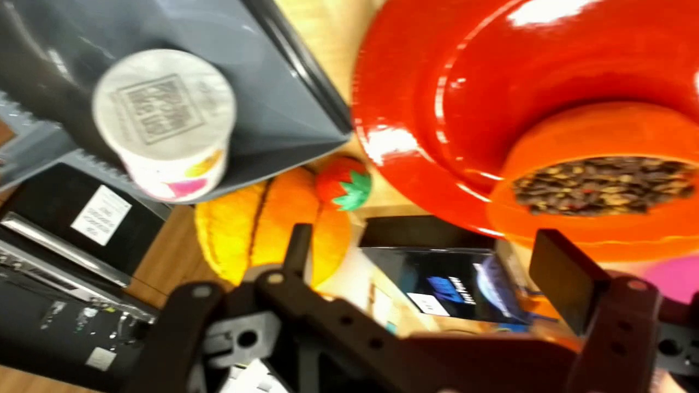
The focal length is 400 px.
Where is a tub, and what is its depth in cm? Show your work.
Location: (164, 107)
Opposite edges: (119, 159), (227, 80)
Apparent size = sqrt((227 - 119)^2 + (159 - 80)^2) = 134 px
True size ≈ 8.5 cm
Depth = focal length * true size / apparent size = 400 * 8.5 / 134 = 25.4 cm
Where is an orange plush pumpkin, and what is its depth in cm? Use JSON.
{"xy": [284, 219], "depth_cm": 31.4}
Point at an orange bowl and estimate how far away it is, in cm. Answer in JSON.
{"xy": [590, 131], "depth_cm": 20.6}
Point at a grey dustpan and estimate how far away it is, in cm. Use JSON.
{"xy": [278, 103], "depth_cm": 28.9}
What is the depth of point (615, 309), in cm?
9.8
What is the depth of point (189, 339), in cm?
9.1
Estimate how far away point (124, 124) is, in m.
0.233
